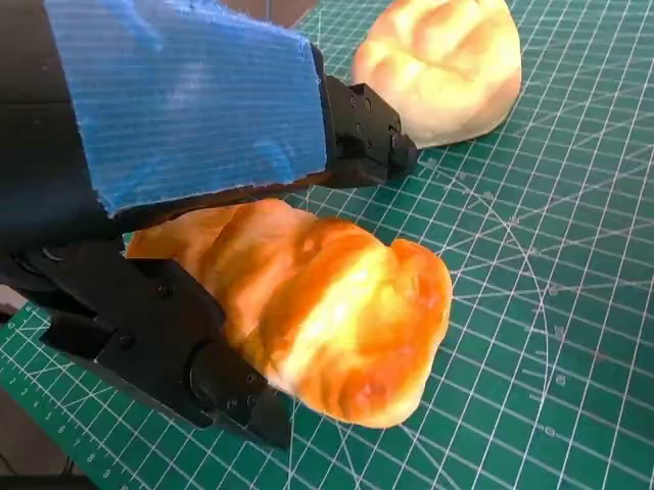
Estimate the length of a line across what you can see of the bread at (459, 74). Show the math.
True span ≈ 7.0 cm
Endpoints: (353, 74), (520, 74)
Span in the image = 520 − 353 = 167 px
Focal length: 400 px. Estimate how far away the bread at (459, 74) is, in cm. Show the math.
Distance from the camera = focal length × true span / span in the image = 400 × 7.0 / 167 = 16.8 cm
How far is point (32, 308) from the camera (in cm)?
18.7
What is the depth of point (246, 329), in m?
0.114
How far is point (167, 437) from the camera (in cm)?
14.1
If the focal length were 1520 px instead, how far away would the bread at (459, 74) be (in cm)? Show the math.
Distance from the camera = focal length × true span / span in the image = 1520 × 7.0 / 167 = 63.7 cm
